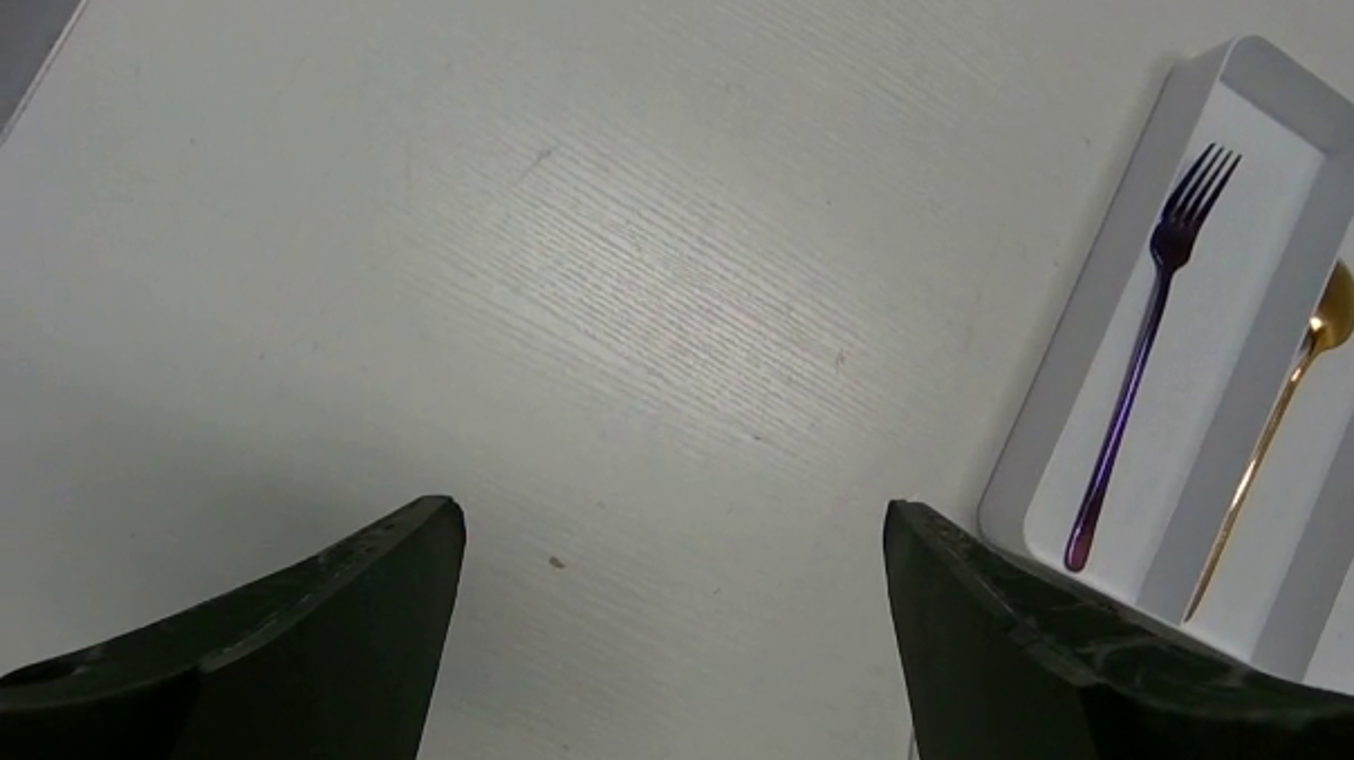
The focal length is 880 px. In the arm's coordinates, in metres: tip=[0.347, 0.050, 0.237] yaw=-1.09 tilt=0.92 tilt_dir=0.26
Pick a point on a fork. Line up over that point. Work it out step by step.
Fork: at (1193, 198)
Where the gripper would land: (539, 460)
Gap right in the picture ≈ 0.315 m
Gap up in the picture ≈ 0.127 m
Picture right, in the arm's axes = (cos(yaw), sin(yaw)) = (cos(-1.09), sin(-1.09)) = (0.462, -0.887)
Picture up, in the arm's axes = (-sin(yaw), cos(yaw)) = (0.887, 0.462)
Move = gap right · picture right + gap up · picture up = 0.315 · (0.462, -0.887) + 0.127 · (0.887, 0.462) = (0.258, -0.221) m
New position = tip + move = (0.347, 0.050) + (0.258, -0.221) = (0.605, -0.171) m
Distance to move = √(0.258² + (-0.221)²) = 0.340 m
Lined up already (within 0.02 m)? 0.340 ≥ 0.02, so no
